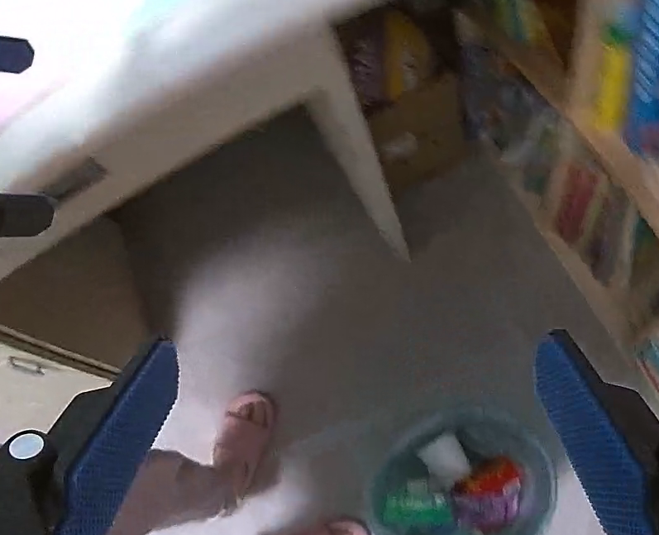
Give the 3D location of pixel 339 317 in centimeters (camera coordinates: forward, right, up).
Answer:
(100.5, 1.9, -10.0)

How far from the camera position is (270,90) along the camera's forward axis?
0.455 meters

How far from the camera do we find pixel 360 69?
74.6cm

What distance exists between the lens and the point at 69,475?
0.233ft

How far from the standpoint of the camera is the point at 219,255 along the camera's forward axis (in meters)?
1.117

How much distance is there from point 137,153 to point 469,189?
74.9cm

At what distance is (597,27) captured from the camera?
0.452 meters

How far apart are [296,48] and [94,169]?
0.721ft

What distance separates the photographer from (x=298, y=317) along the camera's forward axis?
1.026 meters

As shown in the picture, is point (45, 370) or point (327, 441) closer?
point (45, 370)

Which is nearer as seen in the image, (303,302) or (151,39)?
(151,39)

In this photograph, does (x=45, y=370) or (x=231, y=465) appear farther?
(x=231, y=465)

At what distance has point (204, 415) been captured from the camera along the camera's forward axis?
3.276 ft

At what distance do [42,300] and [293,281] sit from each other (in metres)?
0.508

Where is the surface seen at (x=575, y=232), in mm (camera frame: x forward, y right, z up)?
(842, 447, 55)

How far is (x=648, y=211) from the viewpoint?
0.536 meters

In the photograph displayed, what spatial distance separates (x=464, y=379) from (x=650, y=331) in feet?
1.151

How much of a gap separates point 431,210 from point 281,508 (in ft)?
2.211

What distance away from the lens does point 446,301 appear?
96.4 centimetres

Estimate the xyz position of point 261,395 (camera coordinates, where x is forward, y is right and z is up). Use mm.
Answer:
(968, -133, -253)

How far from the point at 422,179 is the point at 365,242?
0.178m

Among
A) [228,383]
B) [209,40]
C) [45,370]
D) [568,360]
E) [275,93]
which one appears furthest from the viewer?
[228,383]

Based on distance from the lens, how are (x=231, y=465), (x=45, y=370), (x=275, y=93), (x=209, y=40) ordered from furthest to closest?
(x=231, y=465) → (x=45, y=370) → (x=275, y=93) → (x=209, y=40)
